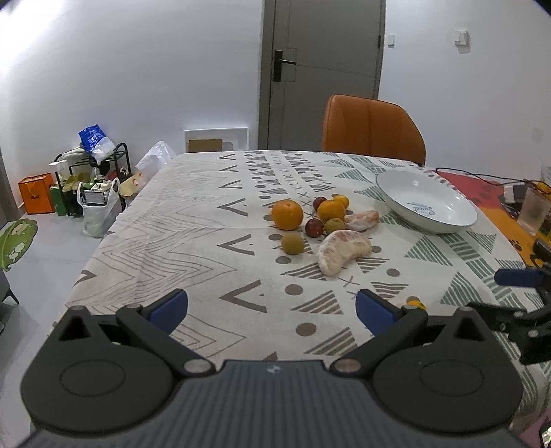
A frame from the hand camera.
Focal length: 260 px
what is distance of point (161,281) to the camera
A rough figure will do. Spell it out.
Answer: Twenty-five centimetres.
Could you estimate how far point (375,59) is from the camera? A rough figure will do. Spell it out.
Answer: One hundred forty-nine centimetres.
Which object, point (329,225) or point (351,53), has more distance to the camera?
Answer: Point (351,53).
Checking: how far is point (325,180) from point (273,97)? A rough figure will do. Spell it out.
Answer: One hundred forty centimetres.
